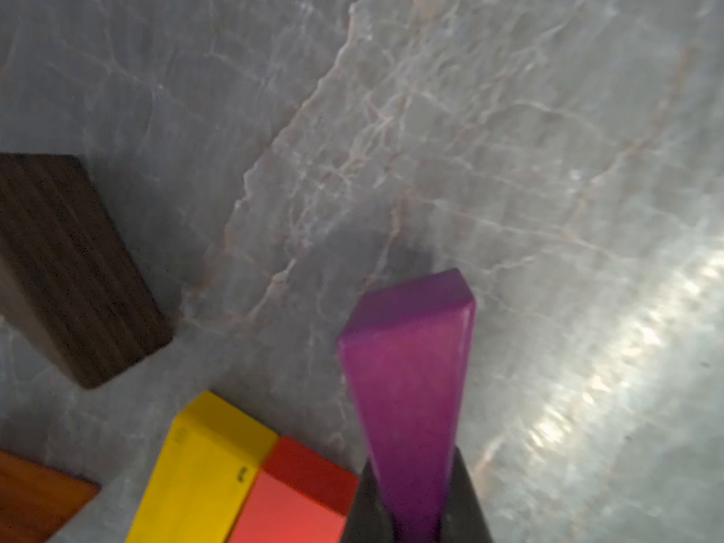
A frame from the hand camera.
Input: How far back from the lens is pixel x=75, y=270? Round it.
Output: around 11 cm
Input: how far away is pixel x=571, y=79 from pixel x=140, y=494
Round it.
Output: around 19 cm
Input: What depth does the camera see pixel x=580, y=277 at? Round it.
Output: around 9 cm
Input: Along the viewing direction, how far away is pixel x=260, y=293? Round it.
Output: around 12 cm
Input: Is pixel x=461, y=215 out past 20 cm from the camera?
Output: nope
